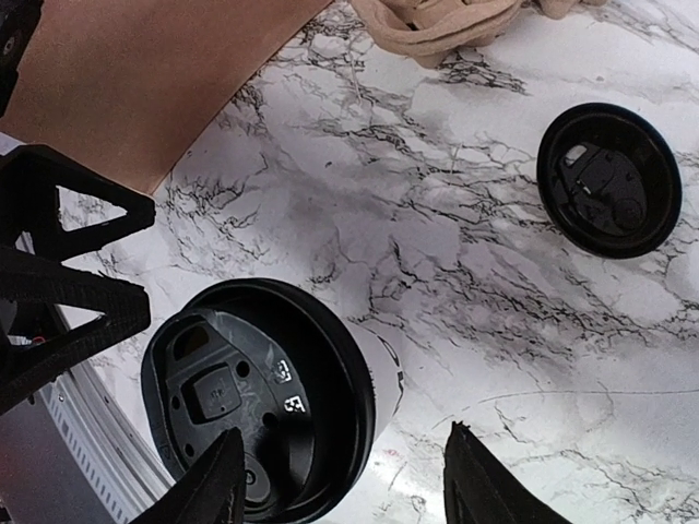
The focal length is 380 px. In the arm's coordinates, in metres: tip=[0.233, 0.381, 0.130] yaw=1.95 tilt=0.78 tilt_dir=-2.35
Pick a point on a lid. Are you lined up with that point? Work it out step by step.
Lid: pixel (257, 399)
Spot straight below the gripper: (351, 445)
Gap right in the image ~ -0.025 m
Gap up in the image ~ 0.013 m
Image right, in the arm's axes = (cos(yaw), sin(yaw)) = (cos(1.95), sin(1.95)) = (-0.370, 0.929)
Image up, in the arm's axes = (-sin(yaw), cos(yaw)) = (-0.929, -0.370)
Move = gap right * image right + gap up * image up = -0.025 * (-0.370, 0.929) + 0.013 * (-0.929, -0.370) = (-0.003, -0.028) m
Goal = tip + move = (0.233, 0.381) + (-0.003, -0.028) = (0.230, 0.353) m
Length of the move = sqrt((-0.003)**2 + (-0.028)**2) = 0.028 m
Lined up (within 0.02 m)? 0.028 >= 0.02, so no
